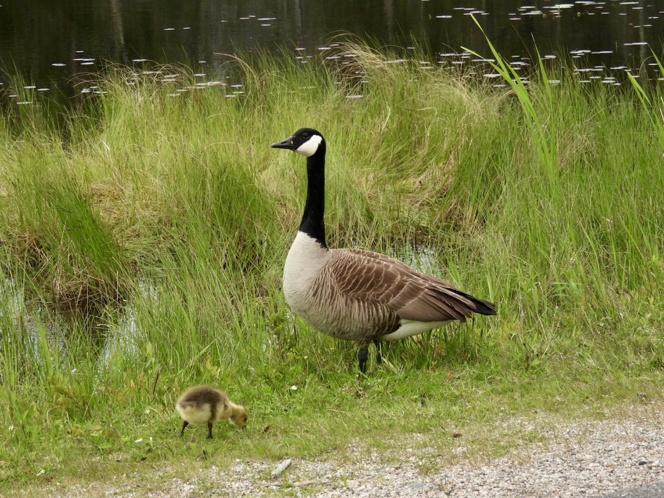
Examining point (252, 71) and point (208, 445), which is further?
point (252, 71)

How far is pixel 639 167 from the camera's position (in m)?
15.2

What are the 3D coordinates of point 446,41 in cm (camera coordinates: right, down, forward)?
(279, -505, 3875)

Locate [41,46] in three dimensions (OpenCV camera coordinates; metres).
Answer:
(-7.45, -5.18, 40.84)

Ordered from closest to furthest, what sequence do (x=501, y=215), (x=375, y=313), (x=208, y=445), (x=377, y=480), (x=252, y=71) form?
(x=377, y=480) < (x=208, y=445) < (x=375, y=313) < (x=501, y=215) < (x=252, y=71)

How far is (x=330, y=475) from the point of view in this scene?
24.6 ft

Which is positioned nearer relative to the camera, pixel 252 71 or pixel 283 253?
pixel 283 253

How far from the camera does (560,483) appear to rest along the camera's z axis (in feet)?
22.9

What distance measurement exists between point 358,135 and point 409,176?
89cm

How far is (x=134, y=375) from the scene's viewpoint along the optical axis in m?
11.0

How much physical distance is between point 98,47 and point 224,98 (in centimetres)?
1767

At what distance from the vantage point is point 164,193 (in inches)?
667

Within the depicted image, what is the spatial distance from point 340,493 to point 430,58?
18.1m

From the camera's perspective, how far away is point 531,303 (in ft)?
40.5

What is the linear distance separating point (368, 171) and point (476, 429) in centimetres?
1067

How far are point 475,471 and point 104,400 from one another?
3.48 m

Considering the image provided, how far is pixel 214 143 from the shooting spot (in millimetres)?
17937

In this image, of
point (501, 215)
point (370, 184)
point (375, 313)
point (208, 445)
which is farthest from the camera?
point (370, 184)

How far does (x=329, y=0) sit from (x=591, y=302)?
151 feet

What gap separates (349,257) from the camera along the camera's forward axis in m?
10.9

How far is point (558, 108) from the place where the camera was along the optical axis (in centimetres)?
1869

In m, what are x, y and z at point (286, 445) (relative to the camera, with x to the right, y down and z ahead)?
(-0.24, 1.04, 8.39)

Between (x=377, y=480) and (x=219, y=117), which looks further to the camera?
(x=219, y=117)
